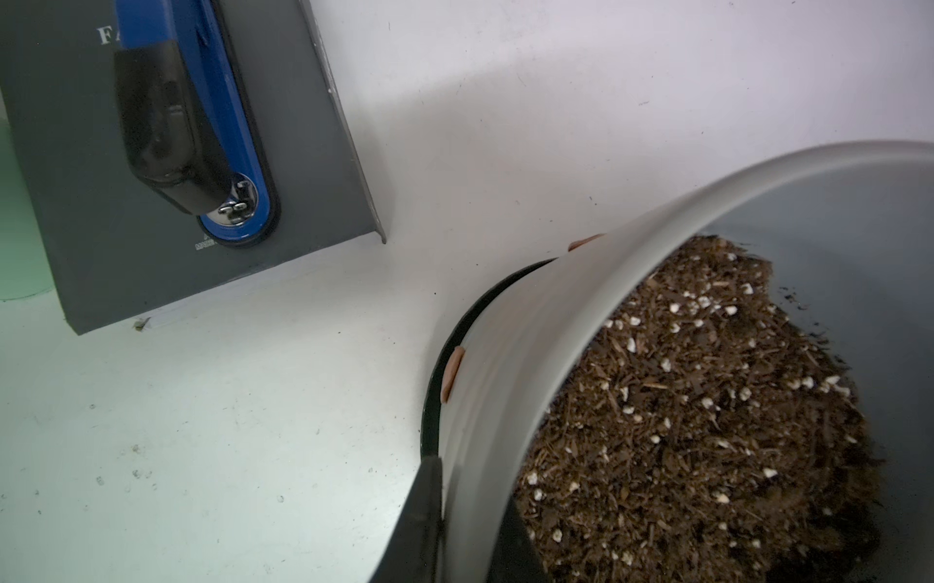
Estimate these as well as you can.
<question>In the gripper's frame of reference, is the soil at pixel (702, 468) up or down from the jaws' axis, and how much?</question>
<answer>0.028 metres down</answer>
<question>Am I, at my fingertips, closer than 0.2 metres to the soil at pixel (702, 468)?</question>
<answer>yes</answer>
